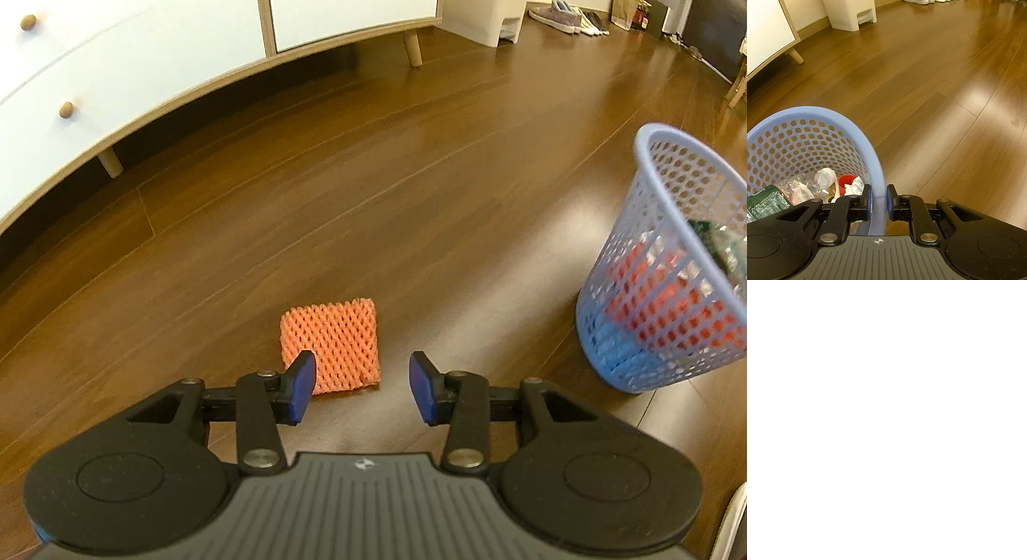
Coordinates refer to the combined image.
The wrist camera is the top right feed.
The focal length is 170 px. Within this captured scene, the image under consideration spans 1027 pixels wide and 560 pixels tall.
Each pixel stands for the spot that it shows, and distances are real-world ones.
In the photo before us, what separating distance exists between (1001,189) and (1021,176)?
0.271ft

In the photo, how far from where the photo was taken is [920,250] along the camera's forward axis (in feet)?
0.165

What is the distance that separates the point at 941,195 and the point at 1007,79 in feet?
1.779

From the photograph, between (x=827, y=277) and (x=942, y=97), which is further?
(x=942, y=97)

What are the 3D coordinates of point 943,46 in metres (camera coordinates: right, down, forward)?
(0.245, -0.406, 0.628)

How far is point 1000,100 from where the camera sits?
0.469 m

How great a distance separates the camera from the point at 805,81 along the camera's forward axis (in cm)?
57.5

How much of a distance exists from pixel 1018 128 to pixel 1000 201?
244mm

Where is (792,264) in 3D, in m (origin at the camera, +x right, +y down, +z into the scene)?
(-0.030, 0.040, 0.038)

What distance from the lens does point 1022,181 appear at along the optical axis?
0.336 metres

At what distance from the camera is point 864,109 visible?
0.475 metres

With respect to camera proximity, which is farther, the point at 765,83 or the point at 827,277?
the point at 765,83

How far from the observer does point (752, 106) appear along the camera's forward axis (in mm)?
556

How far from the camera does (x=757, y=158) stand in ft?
0.627

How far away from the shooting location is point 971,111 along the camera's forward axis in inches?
17.70

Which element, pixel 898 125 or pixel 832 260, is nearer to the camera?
pixel 832 260

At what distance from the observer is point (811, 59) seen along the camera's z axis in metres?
0.655

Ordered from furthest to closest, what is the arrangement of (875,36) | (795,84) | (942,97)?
(875,36)
(795,84)
(942,97)

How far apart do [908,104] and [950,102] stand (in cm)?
12.7

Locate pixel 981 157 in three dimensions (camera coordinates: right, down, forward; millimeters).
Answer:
(238, 41, 380)

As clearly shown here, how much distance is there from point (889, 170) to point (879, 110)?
0.579 ft

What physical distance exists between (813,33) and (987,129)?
103.9cm

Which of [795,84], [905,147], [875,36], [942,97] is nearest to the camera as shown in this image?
[905,147]
